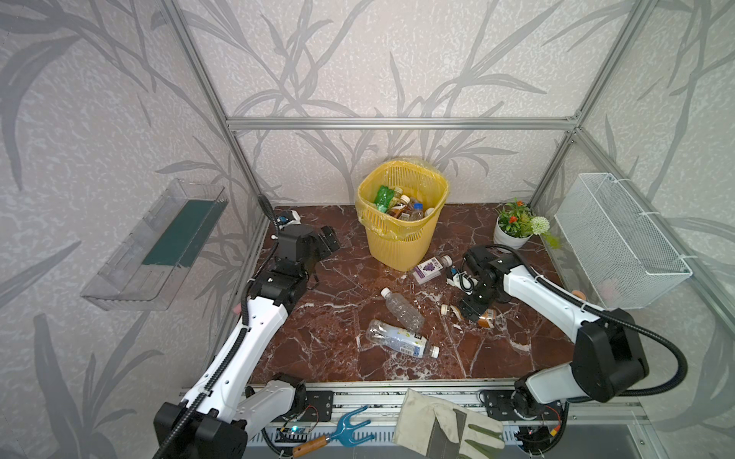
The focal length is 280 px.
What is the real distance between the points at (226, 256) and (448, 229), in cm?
83.9
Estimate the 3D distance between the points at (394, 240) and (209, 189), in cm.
60.0
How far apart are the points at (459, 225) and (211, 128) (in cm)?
96.3
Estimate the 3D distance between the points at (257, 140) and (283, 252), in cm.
66.4
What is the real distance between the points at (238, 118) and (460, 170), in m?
0.833
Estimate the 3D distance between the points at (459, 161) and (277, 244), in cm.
81.2
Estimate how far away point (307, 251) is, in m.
0.578
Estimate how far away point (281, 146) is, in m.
1.046
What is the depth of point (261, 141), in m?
1.029
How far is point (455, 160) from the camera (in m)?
1.110
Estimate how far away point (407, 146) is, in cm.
105.6
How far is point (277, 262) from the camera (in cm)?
56.3
